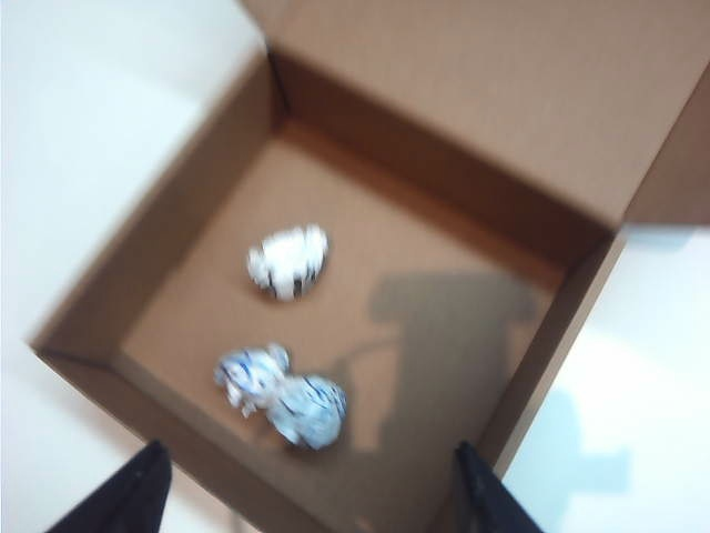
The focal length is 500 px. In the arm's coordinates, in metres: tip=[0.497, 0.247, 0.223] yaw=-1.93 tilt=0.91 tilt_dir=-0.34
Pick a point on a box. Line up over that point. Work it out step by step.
Box: at (469, 144)
Spot straight below the gripper: (358, 458)
Gap right in the image ≈ 0.054 m
Gap up in the image ≈ 0.140 m
Image right, in the arm's axes = (cos(yaw), sin(yaw)) = (cos(-1.93), sin(-1.93)) = (-0.352, -0.936)
Image up, in the arm's axes = (-sin(yaw), cos(yaw)) = (0.936, -0.352)
Move = gap right × image right + gap up × image up = 0.054 × (-0.352, -0.936) + 0.140 × (0.936, -0.352) = (0.112, -0.100) m
New position = tip + move = (0.497, 0.247) + (0.112, -0.100) = (0.609, 0.147) m
Length of the move = √(0.112² + (-0.100)²) = 0.150 m
Already lined up (within 0.02 m)? 0.150 ≥ 0.02, so no
